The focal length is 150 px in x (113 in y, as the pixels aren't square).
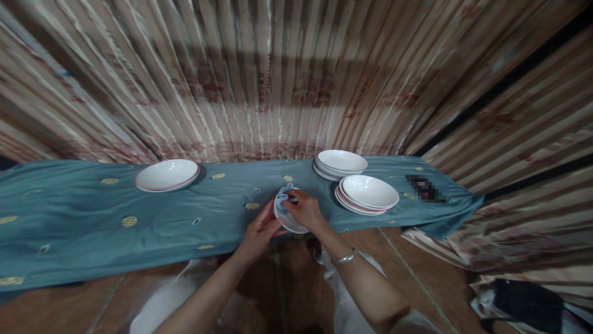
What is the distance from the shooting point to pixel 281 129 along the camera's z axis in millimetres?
1039

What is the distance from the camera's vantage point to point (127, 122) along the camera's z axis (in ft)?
2.649

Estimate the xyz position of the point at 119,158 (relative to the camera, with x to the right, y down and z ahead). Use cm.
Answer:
(-113.4, -10.6, 98.2)

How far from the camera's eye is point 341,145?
111.1 cm

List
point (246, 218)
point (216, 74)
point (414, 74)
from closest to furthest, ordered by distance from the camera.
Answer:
point (246, 218)
point (216, 74)
point (414, 74)

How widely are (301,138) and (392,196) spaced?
0.787 metres

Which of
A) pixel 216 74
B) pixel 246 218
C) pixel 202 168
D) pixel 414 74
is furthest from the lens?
pixel 414 74

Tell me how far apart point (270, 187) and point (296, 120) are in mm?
692

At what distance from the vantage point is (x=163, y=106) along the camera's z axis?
771 mm

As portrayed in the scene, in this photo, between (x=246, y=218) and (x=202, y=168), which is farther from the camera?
(x=202, y=168)

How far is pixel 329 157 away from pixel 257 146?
72.0 centimetres

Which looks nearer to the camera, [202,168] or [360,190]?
[360,190]

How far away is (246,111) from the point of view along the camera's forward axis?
87.4 centimetres

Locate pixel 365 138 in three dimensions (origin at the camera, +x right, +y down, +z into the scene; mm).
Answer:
(563, -328, 1129)

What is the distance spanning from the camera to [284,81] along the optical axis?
779 millimetres

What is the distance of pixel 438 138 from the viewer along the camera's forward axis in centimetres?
68.5

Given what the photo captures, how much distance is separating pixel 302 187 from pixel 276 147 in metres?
0.715

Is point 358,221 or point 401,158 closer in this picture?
point 358,221

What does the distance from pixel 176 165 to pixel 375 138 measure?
1236 millimetres

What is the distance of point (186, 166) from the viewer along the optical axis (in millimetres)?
456

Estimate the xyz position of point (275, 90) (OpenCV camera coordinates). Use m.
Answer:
(-0.086, -0.570, 0.792)

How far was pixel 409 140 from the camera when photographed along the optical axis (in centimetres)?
108.5

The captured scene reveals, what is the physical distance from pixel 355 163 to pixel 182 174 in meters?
0.560
